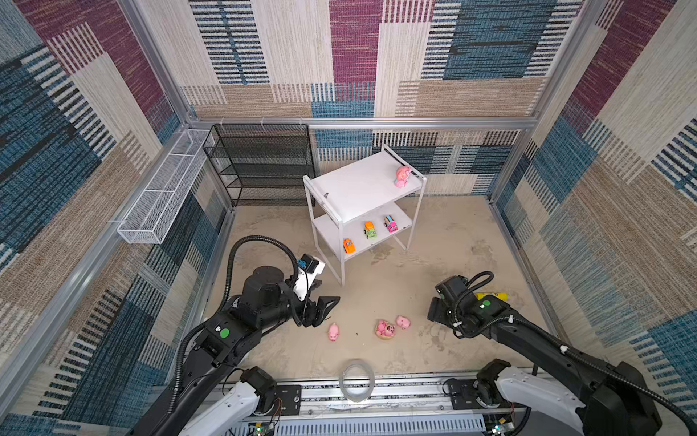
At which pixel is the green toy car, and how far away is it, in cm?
(369, 230), 88.2 cm
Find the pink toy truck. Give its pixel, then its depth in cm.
(392, 227), 89.8 cm
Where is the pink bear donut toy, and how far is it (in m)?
(384, 330), 0.837 m
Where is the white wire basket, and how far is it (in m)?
(149, 219), 0.718 m
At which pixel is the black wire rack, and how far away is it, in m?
(257, 164), 1.120 m
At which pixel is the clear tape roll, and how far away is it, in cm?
(367, 367), 77.5 cm
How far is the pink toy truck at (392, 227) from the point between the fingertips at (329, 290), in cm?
32.9
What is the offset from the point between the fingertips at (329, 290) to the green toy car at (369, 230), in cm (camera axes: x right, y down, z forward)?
11.3, -14.6, 20.6
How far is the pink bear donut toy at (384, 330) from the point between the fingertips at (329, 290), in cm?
27.4
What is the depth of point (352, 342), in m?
0.854
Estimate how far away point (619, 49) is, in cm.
67.4
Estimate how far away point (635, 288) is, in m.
0.648
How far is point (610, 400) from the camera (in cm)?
39.9
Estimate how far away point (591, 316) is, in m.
0.771
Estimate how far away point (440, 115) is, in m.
0.977
